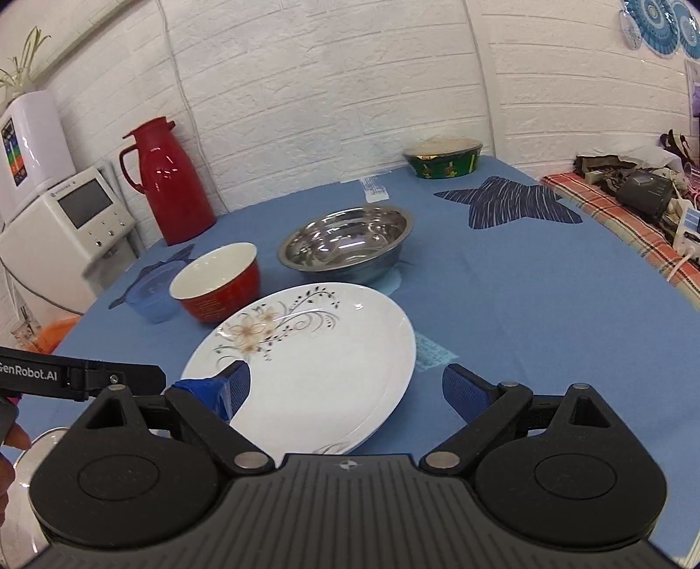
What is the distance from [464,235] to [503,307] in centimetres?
14.2

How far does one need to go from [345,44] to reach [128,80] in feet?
1.835

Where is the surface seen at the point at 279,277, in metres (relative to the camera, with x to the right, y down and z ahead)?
(-0.087, -0.009, 0.398)

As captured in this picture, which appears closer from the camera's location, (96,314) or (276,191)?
(96,314)

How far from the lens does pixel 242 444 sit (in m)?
0.061

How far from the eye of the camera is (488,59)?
0.557m

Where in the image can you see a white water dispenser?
(66, 219)

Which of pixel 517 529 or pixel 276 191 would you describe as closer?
pixel 517 529

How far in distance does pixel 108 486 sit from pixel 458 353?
0.228 metres

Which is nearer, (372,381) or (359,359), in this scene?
(372,381)

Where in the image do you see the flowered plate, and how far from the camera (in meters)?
(315, 363), 0.253 meters

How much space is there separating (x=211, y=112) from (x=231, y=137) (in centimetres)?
8.2

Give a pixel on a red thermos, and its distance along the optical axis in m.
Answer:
(169, 184), 0.627 m

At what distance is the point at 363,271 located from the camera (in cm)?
30.1

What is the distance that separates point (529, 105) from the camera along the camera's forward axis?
60.9cm

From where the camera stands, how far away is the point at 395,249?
0.972 ft

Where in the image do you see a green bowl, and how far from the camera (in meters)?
(442, 158), 0.544 meters

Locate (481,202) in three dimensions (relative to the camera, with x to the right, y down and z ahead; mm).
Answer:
(193, -121, 445)

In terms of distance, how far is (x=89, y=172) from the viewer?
2.088 ft

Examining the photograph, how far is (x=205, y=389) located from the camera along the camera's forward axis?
0.096 meters

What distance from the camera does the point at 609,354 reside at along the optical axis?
0.586 feet
